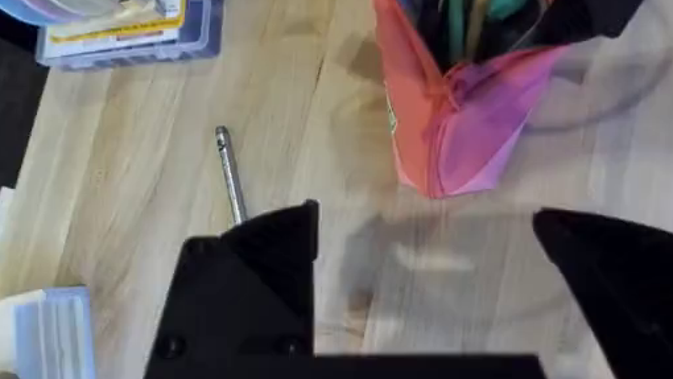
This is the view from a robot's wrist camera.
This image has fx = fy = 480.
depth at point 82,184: 488 millimeters
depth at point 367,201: 403 millimeters
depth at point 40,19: 412 millimeters
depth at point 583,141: 367 millimeters
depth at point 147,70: 488 millimeters
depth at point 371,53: 423 millimeters
